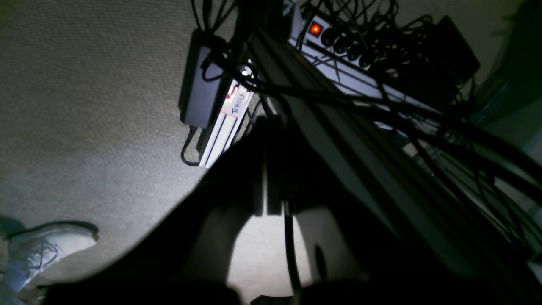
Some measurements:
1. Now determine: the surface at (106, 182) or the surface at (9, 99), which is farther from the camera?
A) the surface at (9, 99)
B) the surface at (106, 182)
B)
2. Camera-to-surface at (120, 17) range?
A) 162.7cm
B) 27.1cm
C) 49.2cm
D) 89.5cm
C)
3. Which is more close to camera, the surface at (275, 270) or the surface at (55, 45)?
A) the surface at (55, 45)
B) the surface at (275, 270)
A)
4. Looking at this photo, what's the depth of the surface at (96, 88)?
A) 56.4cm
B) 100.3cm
A)
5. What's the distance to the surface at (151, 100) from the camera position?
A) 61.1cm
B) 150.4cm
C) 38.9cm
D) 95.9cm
A)
